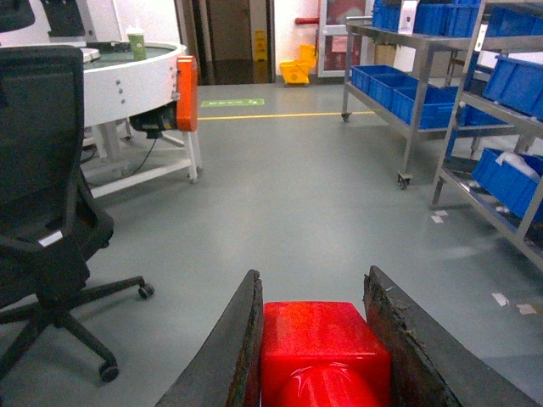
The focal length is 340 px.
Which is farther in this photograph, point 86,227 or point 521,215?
point 521,215

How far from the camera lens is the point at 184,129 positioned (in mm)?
2019

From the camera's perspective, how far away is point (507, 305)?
1.393 metres

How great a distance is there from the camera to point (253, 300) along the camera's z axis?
0.082 m

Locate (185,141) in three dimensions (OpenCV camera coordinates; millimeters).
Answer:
(-587, -463, 2223)

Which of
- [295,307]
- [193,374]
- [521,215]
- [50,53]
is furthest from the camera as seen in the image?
[521,215]

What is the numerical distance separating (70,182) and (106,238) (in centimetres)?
23.1

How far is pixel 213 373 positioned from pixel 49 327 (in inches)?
63.78

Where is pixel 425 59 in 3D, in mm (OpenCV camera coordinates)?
(820, -833, 1845)

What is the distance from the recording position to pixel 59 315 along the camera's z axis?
118.7cm

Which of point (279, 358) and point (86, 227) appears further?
point (86, 227)

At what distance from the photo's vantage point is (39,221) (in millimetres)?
975

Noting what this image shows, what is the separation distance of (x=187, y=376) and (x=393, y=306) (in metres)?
0.047

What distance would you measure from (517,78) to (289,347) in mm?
1748

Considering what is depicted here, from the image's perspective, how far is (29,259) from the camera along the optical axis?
2.905 feet

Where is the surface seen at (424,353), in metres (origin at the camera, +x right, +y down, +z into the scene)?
(0.029, 0.027, 0.065)

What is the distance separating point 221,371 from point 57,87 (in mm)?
1044

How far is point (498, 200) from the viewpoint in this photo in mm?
1704

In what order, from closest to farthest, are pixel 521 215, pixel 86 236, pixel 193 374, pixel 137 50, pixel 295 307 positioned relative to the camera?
1. pixel 193 374
2. pixel 295 307
3. pixel 86 236
4. pixel 521 215
5. pixel 137 50

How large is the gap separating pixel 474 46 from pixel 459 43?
0.924 ft

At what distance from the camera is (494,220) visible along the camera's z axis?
1.482 m

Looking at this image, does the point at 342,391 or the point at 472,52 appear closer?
the point at 342,391

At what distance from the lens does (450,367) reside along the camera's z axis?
0.201 ft
